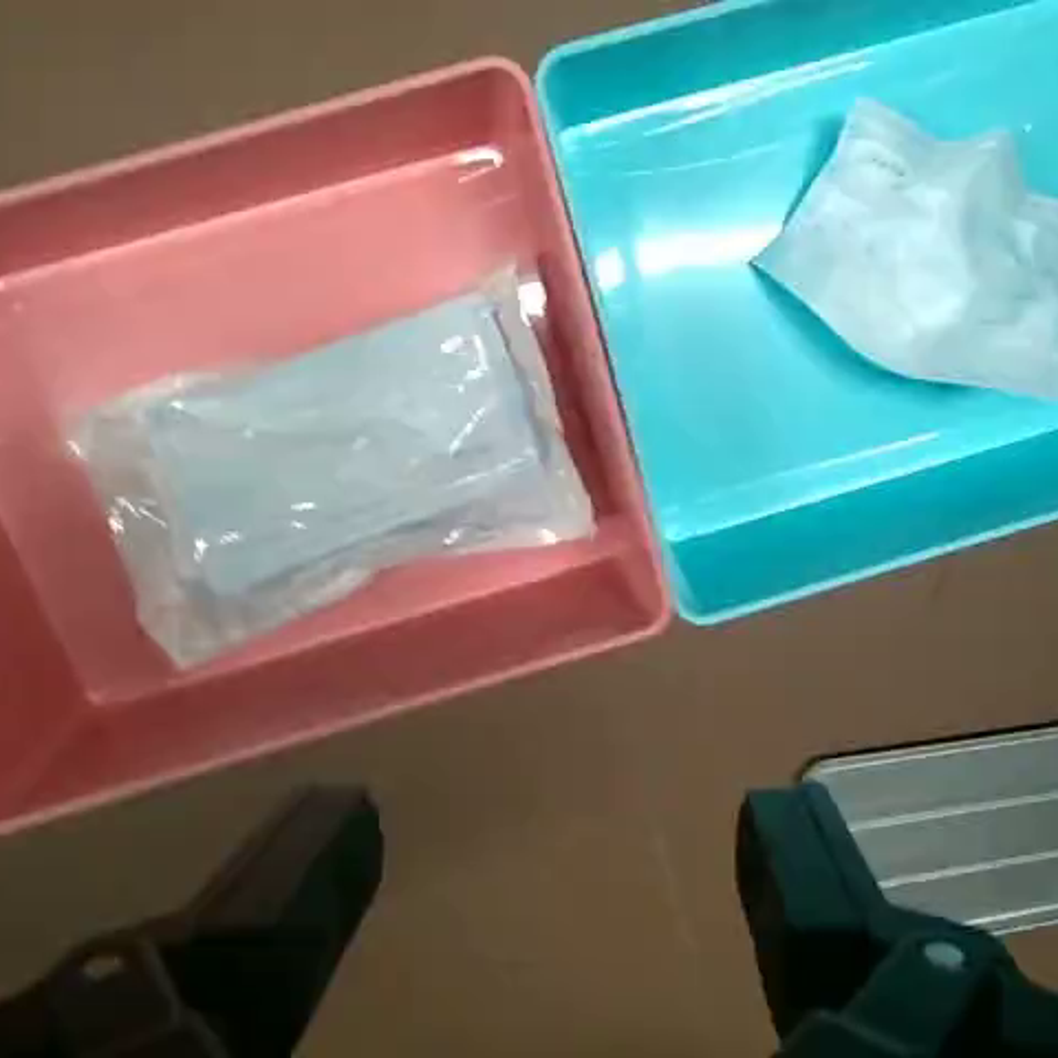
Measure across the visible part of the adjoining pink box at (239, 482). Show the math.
Physical span: about 24.2 cm
Endpoints: (148, 154), (311, 738)
Span in the image = sqrt((311 - 148)^2 + (738 - 154)^2) = 606 px
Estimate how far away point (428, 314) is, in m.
0.401
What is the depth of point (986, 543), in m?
0.497
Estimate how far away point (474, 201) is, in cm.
41.8
